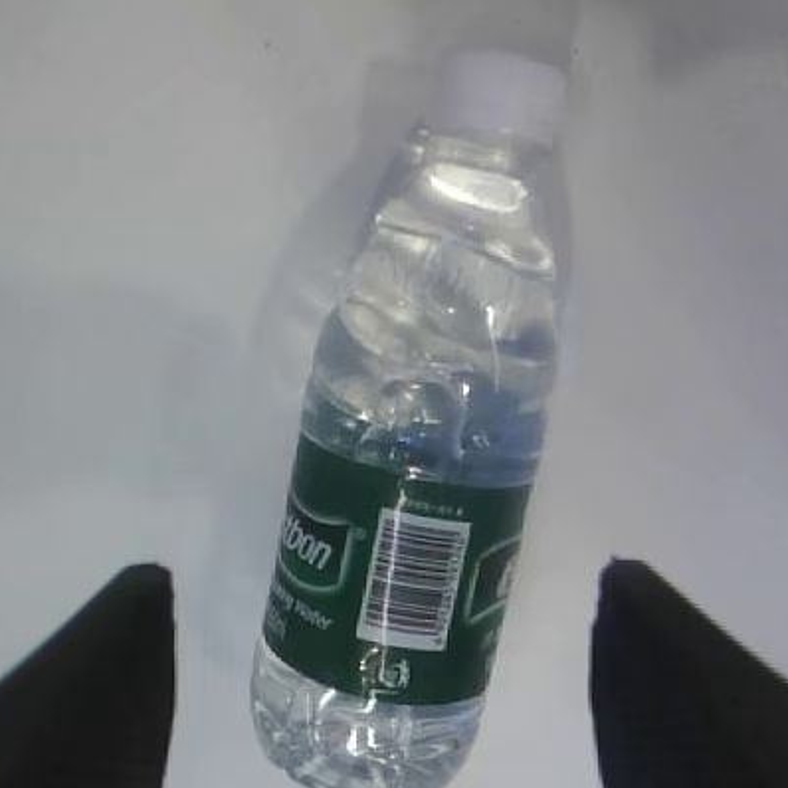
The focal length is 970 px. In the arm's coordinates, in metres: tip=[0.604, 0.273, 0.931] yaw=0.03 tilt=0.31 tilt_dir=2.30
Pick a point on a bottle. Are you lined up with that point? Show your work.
Bottle: at (434, 357)
Going straight down, the gripper lands at: (466, 459)
Offset right in the image ≈ -0.008 m
Offset up in the image ≈ 0.023 m
Image right, in the arm's axes = (cos(yaw), sin(yaw)) = (cos(0.03), sin(0.03)) = (1.000, 0.030)
Image up, in the arm's axes = (-sin(yaw), cos(yaw)) = (-0.030, 1.000)
Move = offset right · image right + offset up · image up = -0.008 · (1.000, 0.030) + 0.023 · (-0.030, 1.000) = (-0.009, 0.023) m
Goal = tip + move = (0.604, 0.273) + (-0.009, 0.023) = (0.595, 0.296) m
Length of the move = √((-0.009)² + 0.023²) = 0.025 m
Lined up (within 0.02 m)? 0.025 ≥ 0.02, so no
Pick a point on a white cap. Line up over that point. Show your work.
White cap: at (492, 92)
Going straight down, the gripper lands at: (466, 459)
Offset right in the image ≈ 0.002 m
Offset up in the image ≈ 0.082 m
Image right, in the arm's axes = (cos(yaw), sin(yaw)) = (cos(0.03), sin(0.03)) = (1.000, 0.030)
Image up, in the arm's axes = (-sin(yaw), cos(yaw)) = (-0.030, 1.000)
Move = offset right · image right + offset up · image up = 0.002 · (1.000, 0.030) + 0.082 · (-0.030, 1.000) = (0.000, 0.082) m
Goal = tip + move = (0.604, 0.273) + (0.000, 0.082) = (0.604, 0.355) m
Length of the move = √(0.000² + 0.082²) = 0.082 m
Lined up to begin with (within 0.02 m)? 0.082 ≥ 0.02, so no
